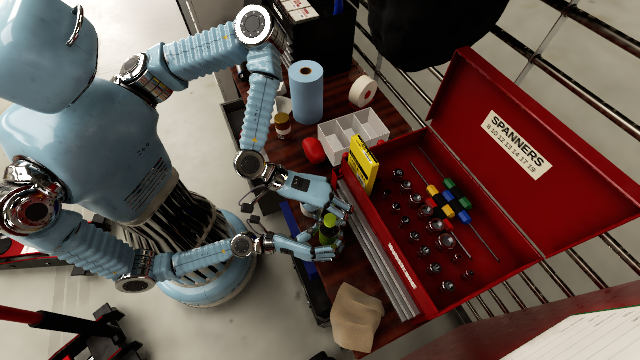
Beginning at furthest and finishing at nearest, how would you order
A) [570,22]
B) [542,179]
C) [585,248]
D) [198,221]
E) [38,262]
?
1. [570,22]
2. [585,248]
3. [38,262]
4. [198,221]
5. [542,179]

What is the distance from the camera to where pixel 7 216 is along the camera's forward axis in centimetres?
49.5

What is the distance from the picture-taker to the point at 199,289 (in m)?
1.26

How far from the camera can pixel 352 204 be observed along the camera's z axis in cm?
76.7

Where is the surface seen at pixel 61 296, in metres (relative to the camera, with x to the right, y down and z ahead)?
(-1.339, 0.604, 1.475)

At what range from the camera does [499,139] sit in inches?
24.07

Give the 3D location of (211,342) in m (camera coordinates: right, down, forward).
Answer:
(-0.519, 0.777, 1.362)

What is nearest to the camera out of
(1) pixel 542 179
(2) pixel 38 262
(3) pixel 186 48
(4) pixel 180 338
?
(1) pixel 542 179

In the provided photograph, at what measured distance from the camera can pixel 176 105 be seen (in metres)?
2.23

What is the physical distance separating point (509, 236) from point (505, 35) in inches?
19.41

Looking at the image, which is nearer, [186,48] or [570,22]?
[186,48]

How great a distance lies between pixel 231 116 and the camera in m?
1.78

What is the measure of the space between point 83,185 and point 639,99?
3.50 m

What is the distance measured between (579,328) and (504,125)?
1.226 feet

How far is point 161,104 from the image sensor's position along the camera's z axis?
223.3 cm

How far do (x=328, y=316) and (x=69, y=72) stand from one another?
100.8cm

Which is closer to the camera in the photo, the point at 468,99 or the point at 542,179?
the point at 542,179

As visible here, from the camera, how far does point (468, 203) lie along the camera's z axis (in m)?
0.72

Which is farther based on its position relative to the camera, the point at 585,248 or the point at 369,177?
the point at 585,248

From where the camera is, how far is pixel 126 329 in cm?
139.3

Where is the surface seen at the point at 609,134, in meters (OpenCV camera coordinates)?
(2.091, -0.329, 2.056)

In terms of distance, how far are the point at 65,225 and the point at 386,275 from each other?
0.72m

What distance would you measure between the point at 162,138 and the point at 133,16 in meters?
1.82
